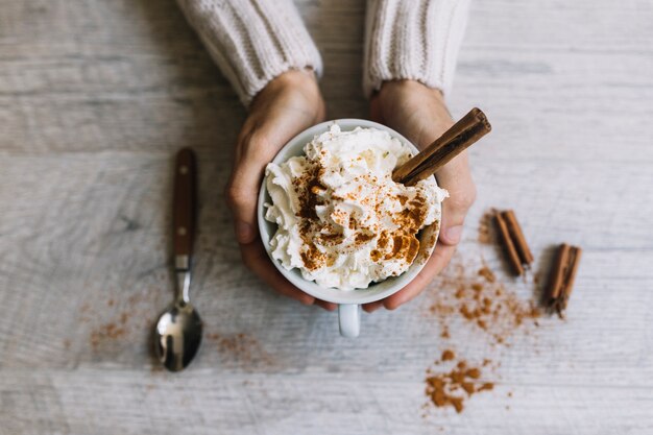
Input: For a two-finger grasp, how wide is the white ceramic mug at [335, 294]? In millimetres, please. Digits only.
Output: 107
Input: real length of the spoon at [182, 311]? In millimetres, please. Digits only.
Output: 164
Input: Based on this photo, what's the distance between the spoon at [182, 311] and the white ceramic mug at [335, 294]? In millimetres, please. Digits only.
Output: 159
